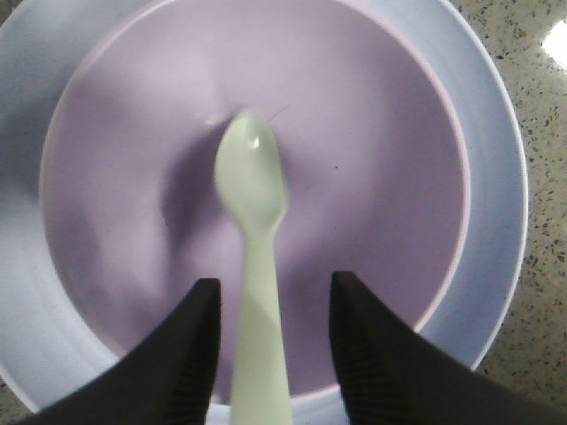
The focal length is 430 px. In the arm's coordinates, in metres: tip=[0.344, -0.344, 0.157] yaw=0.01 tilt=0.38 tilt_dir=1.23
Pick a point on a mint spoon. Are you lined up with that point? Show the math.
Mint spoon: pixel (252, 177)
Going straight down, the gripper lands at: (267, 288)
Offset right in the image ~ -0.001 m
Offset up in the image ~ 0.035 m
Image right, in the arm's axes = (cos(yaw), sin(yaw)) = (cos(0.01), sin(0.01)) = (1.000, 0.010)
Image up, in the arm's axes = (-sin(yaw), cos(yaw)) = (-0.010, 1.000)
Move = offset right * image right + offset up * image up = -0.001 * (1.000, 0.010) + 0.035 * (-0.010, 1.000) = (-0.001, 0.035) m
Goal = tip + move = (0.344, -0.344) + (-0.001, 0.035) = (0.343, -0.309) m
Length of the move = sqrt((-0.001)**2 + 0.035**2) = 0.035 m
Lined up (within 0.02 m)? 0.035 >= 0.02, so no
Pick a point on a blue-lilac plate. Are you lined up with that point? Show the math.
Blue-lilac plate: pixel (496, 177)
Going straight down, the gripper lands at: (267, 288)
Offset right in the image ~ 0.106 m
Offset up in the image ~ 0.037 m
Image right, in the arm's axes = (cos(yaw), sin(yaw)) = (cos(0.01), sin(0.01)) = (1.000, 0.010)
Image up, in the arm's axes = (-sin(yaw), cos(yaw)) = (-0.010, 1.000)
Move = offset right * image right + offset up * image up = 0.106 * (1.000, 0.010) + 0.037 * (-0.010, 1.000) = (0.106, 0.038) m
Goal = tip + move = (0.344, -0.344) + (0.106, 0.038) = (0.450, -0.306) m
Length of the move = sqrt(0.106**2 + 0.038**2) = 0.113 m
Lined up (within 0.02 m)? 0.113 >= 0.02, so no
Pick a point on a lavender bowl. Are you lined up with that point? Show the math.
Lavender bowl: pixel (372, 177)
Going straight down, the gripper lands at: (267, 288)
Offset right in the image ~ 0.048 m
Offset up in the image ~ 0.036 m
Image right, in the arm's axes = (cos(yaw), sin(yaw)) = (cos(0.01), sin(0.01)) = (1.000, 0.010)
Image up, in the arm's axes = (-sin(yaw), cos(yaw)) = (-0.010, 1.000)
Move = offset right * image right + offset up * image up = 0.048 * (1.000, 0.010) + 0.036 * (-0.010, 1.000) = (0.048, 0.036) m
Goal = tip + move = (0.344, -0.344) + (0.048, 0.036) = (0.392, -0.308) m
Length of the move = sqrt(0.048**2 + 0.036**2) = 0.060 m
Lined up (within 0.02 m)? 0.060 >= 0.02, so no
